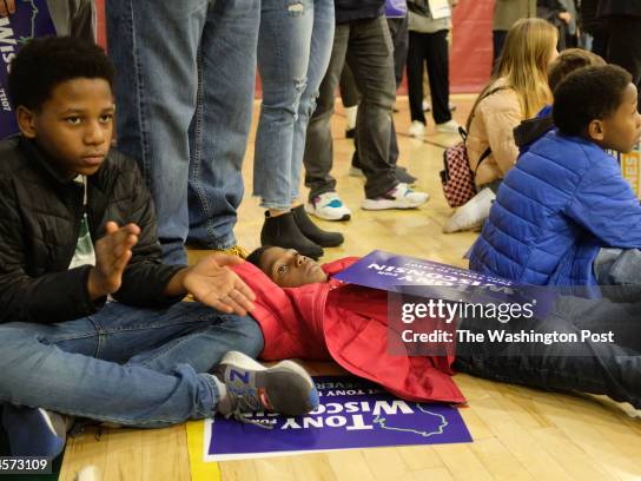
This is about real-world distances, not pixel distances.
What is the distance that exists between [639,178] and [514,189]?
649 mm

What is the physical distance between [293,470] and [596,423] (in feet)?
1.94

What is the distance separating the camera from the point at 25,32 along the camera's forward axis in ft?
6.49

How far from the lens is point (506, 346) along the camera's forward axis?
5.30 ft

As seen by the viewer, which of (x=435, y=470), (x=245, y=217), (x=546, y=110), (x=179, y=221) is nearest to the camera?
(x=435, y=470)

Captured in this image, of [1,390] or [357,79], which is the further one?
[357,79]

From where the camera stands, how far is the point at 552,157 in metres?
1.89

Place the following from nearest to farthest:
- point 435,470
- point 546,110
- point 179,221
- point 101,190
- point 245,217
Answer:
point 435,470
point 101,190
point 179,221
point 546,110
point 245,217

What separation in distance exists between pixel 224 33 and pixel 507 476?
1371mm

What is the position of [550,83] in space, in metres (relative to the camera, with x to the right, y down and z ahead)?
(0.78, -0.53, 2.65)

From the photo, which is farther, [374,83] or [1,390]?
[374,83]

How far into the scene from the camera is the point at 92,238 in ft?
5.23

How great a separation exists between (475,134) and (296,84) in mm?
889

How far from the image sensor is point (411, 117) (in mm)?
5330

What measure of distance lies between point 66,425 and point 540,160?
1236 mm

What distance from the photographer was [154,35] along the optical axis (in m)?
1.86

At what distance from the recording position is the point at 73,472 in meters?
1.30

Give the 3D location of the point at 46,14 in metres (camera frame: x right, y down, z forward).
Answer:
(-0.69, -0.57, 1.97)

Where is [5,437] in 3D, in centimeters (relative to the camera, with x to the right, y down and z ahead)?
(-57, 36, 141)

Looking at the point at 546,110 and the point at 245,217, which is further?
the point at 245,217

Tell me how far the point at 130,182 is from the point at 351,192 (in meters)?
1.92

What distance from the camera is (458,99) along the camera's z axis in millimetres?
7359

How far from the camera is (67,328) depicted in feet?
4.95
